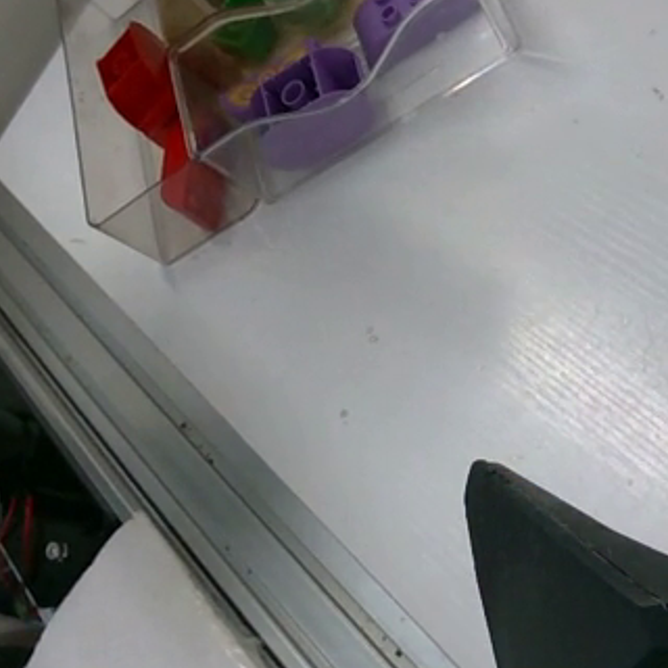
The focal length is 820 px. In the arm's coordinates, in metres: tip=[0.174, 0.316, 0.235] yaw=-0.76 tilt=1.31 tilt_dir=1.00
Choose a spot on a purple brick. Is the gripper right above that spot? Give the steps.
Purple brick: at (393, 7)
Spot straight below the gripper: (578, 597)
Offset right in the picture ≈ -0.042 m
Offset up in the picture ≈ 0.288 m
Picture right, in the arm's axes = (cos(yaw), sin(yaw)) = (cos(-0.76), sin(-0.76)) = (0.725, -0.689)
Picture up, in the arm's axes = (-sin(yaw), cos(yaw)) = (0.689, 0.725)
Move = offset right × picture right + offset up × picture up = -0.042 × (0.725, -0.689) + 0.288 × (0.689, 0.725) = (0.168, 0.238) m
Target = tip + move = (0.174, 0.316) + (0.168, 0.238) = (0.342, 0.554) m
Length of the move = √(0.168² + 0.238²) = 0.291 m
Lined up (within 0.02 m)? 0.291 ≥ 0.02, so no
